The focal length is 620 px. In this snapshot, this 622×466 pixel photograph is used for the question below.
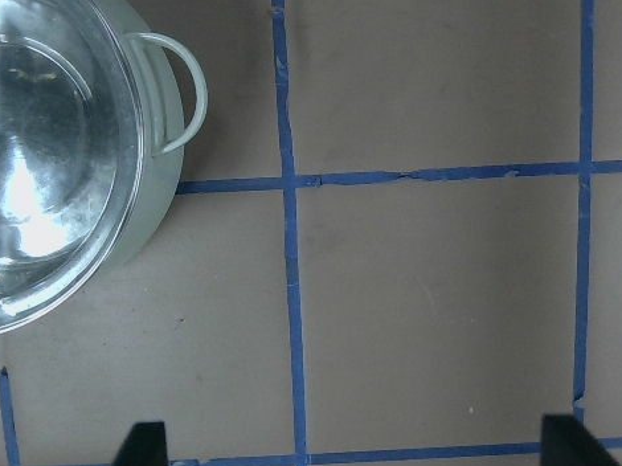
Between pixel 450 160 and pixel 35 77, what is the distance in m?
0.317

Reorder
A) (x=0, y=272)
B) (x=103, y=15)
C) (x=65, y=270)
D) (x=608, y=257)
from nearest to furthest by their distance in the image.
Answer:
(x=103, y=15) < (x=65, y=270) < (x=0, y=272) < (x=608, y=257)

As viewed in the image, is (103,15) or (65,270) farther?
(65,270)

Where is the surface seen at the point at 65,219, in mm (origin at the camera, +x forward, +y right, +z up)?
(444, -178, 10)

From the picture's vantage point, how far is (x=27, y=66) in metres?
0.426

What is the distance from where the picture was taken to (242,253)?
50.2 cm

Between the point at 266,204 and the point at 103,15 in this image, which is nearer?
the point at 103,15

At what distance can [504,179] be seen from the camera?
0.495m

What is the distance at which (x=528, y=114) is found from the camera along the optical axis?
19.10 inches

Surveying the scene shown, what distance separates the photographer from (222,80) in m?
0.476

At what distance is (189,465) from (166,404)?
59mm

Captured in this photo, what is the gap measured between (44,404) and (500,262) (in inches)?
15.76

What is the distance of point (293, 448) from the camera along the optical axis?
21.06 inches

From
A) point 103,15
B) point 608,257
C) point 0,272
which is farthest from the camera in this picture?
point 608,257

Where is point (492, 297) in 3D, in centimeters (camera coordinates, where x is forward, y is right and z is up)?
(51.3, 15.0, -5.3)

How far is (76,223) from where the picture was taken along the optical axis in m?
0.442

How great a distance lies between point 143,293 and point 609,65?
414 mm

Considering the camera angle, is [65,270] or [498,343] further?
[498,343]

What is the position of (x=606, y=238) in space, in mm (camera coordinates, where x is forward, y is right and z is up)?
(506, 241, -5)

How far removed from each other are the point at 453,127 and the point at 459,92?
28 mm

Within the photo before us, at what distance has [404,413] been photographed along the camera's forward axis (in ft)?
1.742

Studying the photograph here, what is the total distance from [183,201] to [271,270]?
9.1cm

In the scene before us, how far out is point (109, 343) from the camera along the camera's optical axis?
0.515m
